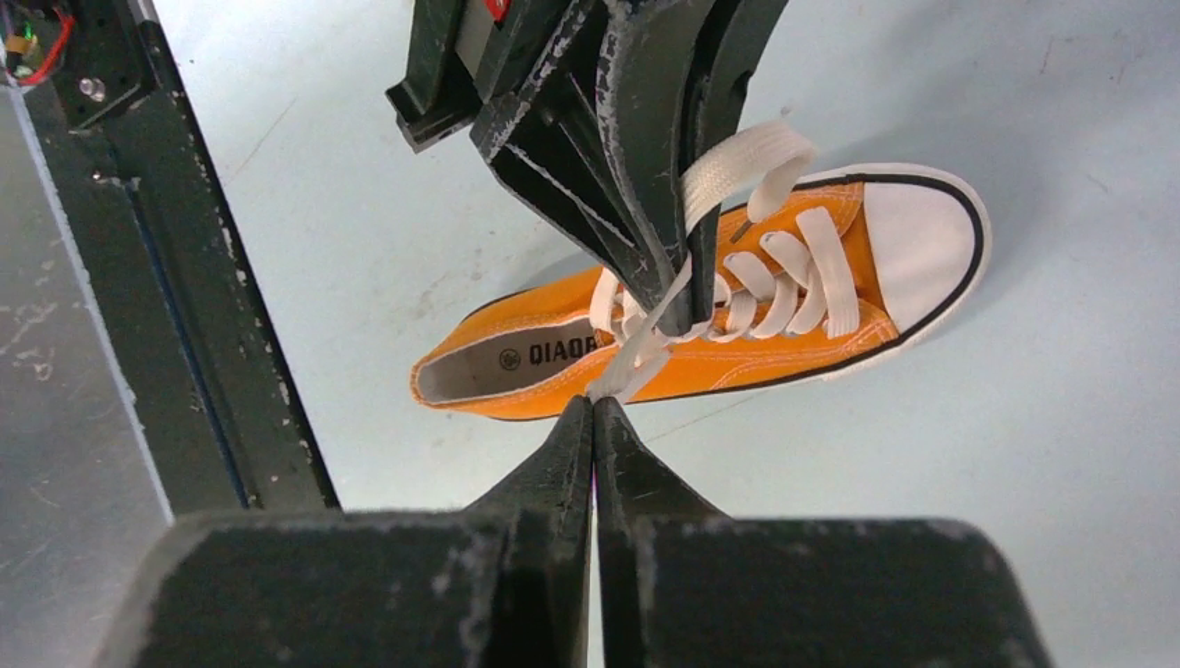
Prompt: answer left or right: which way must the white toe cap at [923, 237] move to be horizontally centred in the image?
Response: Left

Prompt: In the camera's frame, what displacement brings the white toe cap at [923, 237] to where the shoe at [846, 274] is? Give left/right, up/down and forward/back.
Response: Left 3.2 cm, down 1.5 cm and back 0.5 cm

